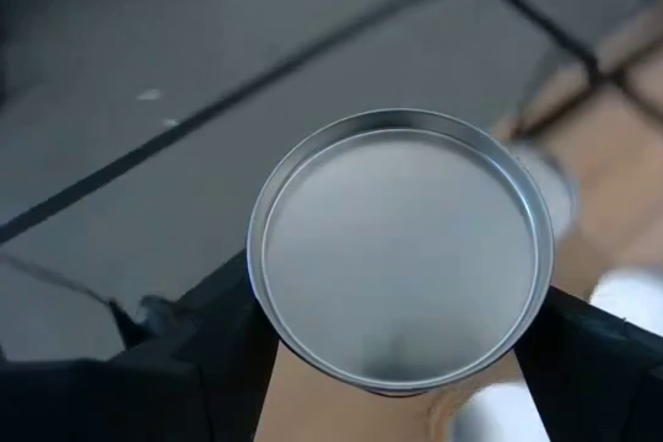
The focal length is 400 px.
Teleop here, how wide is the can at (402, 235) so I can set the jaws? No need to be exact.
7 cm
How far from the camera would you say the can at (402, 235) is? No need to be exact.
9 cm
